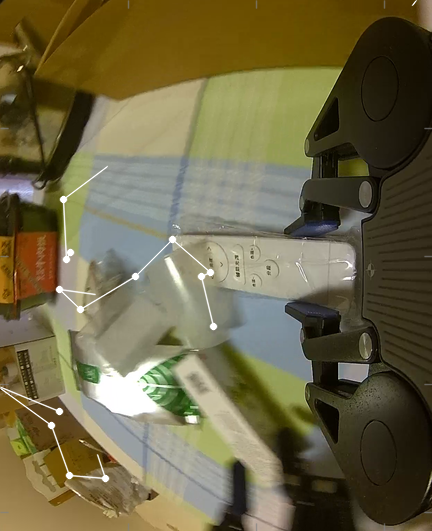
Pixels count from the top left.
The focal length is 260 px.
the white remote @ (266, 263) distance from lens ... 6 inches
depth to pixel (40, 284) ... 14 inches
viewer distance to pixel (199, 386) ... 7 inches
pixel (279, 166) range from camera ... 7 inches
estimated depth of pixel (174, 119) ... 9 inches
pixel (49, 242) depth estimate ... 14 inches
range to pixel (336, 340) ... 3 inches
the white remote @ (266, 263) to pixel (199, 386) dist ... 4 inches
